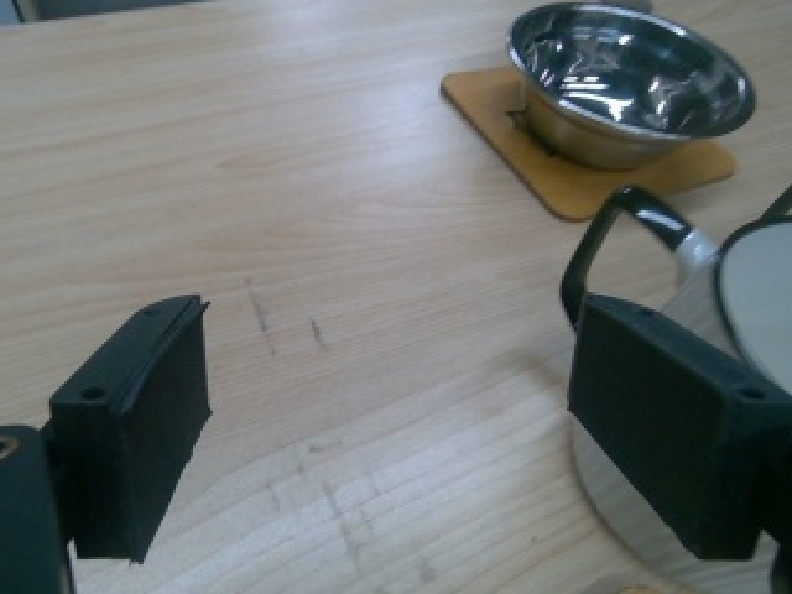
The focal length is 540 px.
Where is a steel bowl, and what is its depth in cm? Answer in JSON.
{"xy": [634, 87], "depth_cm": 33.0}
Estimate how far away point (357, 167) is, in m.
0.30
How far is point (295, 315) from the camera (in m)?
0.24
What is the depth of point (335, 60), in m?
0.36
